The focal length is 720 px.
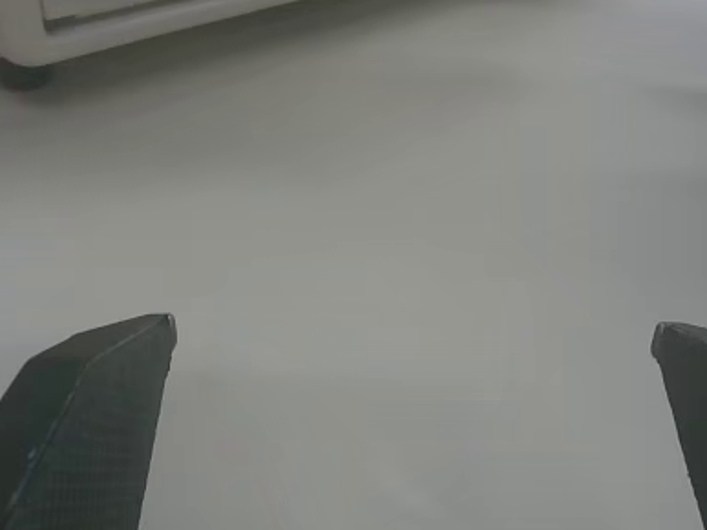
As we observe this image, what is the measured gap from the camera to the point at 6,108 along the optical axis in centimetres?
20.5

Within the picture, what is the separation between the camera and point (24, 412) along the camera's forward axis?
67 millimetres

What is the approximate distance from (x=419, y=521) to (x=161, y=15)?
0.548 feet

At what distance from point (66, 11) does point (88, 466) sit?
0.16 meters

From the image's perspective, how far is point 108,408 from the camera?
3.02 inches

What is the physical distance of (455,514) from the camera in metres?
0.12

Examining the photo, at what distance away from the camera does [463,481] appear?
130mm

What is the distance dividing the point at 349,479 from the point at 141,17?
15.4cm

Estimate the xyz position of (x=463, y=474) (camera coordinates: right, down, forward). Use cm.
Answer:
(2.0, 3.9, 13.1)

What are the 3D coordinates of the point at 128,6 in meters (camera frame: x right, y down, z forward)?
(-0.064, -0.074, 0.210)

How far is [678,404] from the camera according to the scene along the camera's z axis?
0.09 metres

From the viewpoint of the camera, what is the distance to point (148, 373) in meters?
0.09

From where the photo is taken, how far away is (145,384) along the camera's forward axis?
0.09 meters

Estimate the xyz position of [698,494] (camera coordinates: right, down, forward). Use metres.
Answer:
(0.042, 0.028, 0.086)

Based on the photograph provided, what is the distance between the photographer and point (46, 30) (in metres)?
0.20

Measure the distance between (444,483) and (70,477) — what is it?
79 mm
